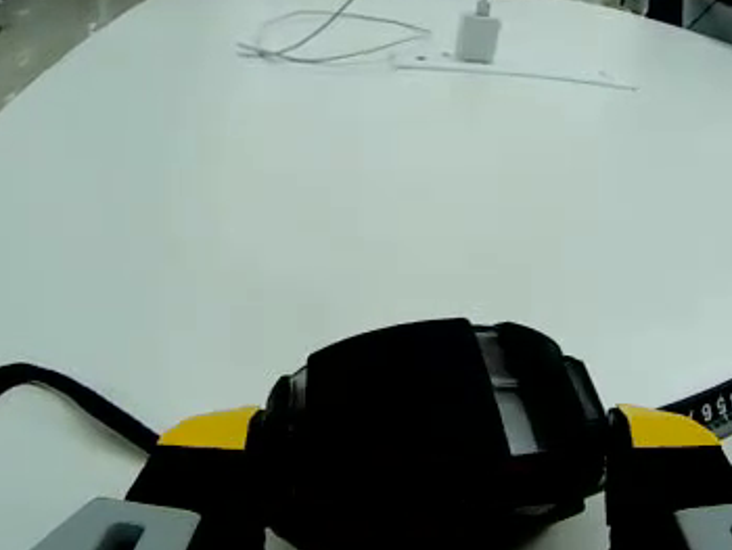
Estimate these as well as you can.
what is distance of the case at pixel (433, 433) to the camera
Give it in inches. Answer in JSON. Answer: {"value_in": 2.9}
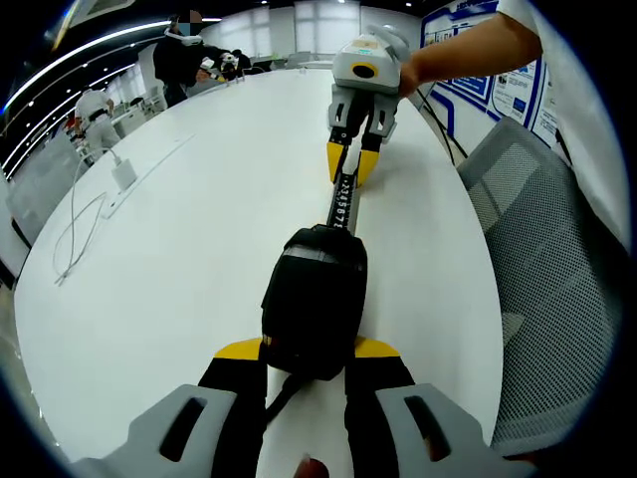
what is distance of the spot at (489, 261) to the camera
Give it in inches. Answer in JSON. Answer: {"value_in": 7.3}
